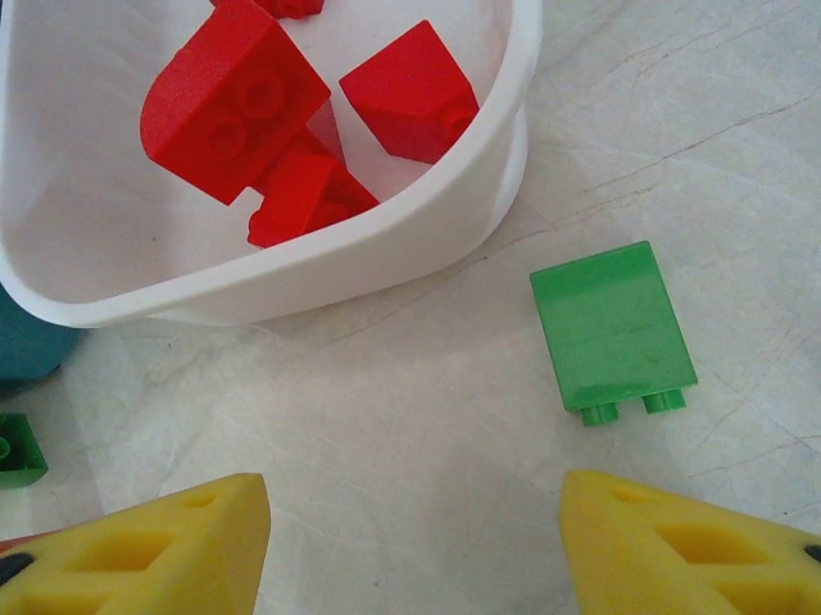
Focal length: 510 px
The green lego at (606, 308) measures 1.2 in across.
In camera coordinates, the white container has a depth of 6.9 in.
